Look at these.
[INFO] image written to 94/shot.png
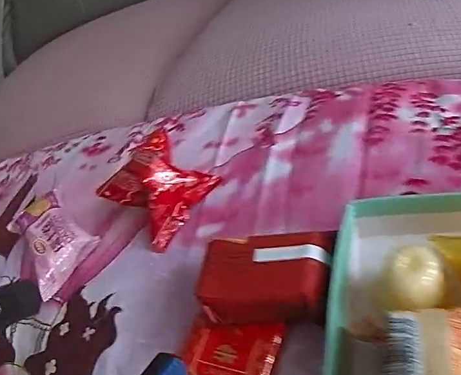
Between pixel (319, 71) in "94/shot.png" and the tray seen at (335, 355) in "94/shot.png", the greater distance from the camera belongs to pixel (319, 71) in "94/shot.png".
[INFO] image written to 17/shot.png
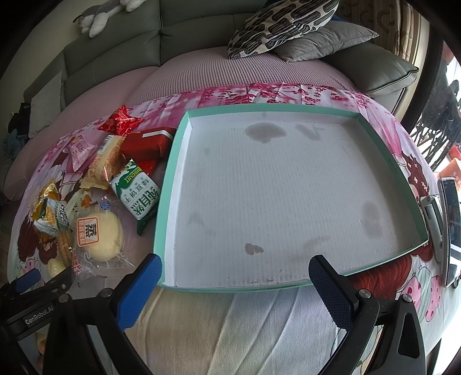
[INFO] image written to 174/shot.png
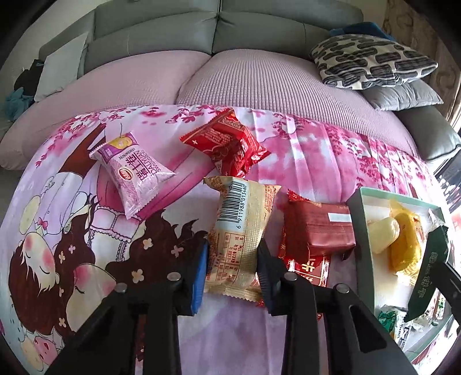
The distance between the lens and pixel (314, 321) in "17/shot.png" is 4.6 inches.
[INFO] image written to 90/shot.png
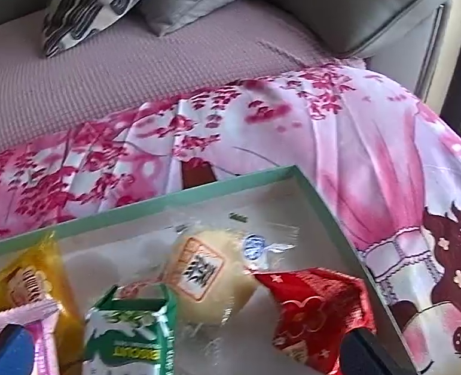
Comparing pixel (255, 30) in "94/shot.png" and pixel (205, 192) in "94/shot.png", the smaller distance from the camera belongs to pixel (205, 192) in "94/shot.png".
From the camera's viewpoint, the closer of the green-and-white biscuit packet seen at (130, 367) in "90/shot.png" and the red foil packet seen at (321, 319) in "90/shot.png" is the green-and-white biscuit packet.
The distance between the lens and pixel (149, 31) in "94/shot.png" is 28.1 inches.
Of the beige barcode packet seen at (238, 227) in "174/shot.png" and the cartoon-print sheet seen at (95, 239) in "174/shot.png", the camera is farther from the cartoon-print sheet.
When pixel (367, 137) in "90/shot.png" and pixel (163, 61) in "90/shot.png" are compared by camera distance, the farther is pixel (163, 61) in "90/shot.png".
